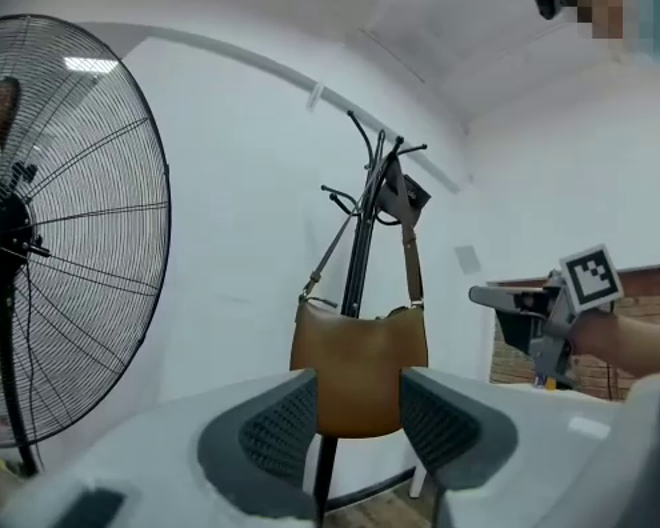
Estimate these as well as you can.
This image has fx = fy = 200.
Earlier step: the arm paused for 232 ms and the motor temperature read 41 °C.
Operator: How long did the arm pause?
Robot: The arm paused for 232 ms.
Operator: With the spot at (220,346) as zero, what's the depth of the spot at (438,206), in mm?
Robot: 630 millimeters
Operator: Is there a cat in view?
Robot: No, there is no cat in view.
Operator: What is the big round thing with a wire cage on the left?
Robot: An electric fan.
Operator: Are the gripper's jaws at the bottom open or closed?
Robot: The gripper's jaws are open.
